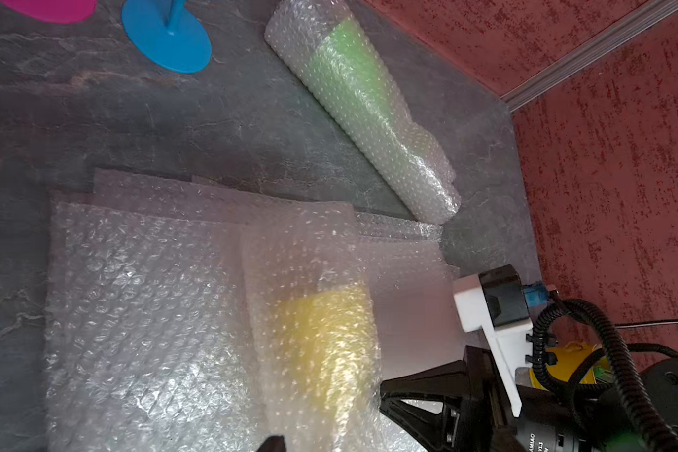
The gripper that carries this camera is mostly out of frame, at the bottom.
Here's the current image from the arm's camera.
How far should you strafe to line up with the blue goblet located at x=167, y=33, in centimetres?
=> left by 21.8
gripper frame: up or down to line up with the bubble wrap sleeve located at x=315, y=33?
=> up
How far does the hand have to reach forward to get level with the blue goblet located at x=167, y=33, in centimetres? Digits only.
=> 32.3
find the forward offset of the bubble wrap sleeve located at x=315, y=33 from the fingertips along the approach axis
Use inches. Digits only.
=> 14.3
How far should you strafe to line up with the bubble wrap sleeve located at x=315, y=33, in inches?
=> left by 3.1
